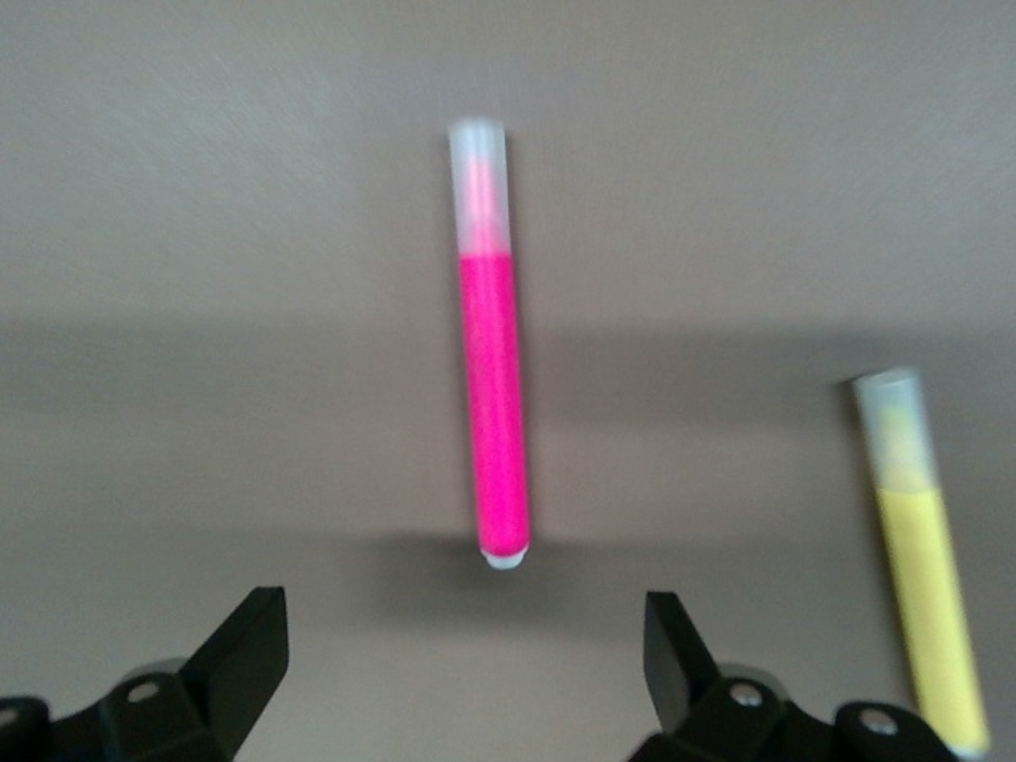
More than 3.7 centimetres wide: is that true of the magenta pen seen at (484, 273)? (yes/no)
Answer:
no
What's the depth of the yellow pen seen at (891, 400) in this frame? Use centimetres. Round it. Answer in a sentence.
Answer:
The camera is separated from the yellow pen seen at (891, 400) by 18 centimetres.
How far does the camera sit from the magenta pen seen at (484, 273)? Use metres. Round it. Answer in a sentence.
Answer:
The distance between the lens and the magenta pen seen at (484, 273) is 0.17 metres.
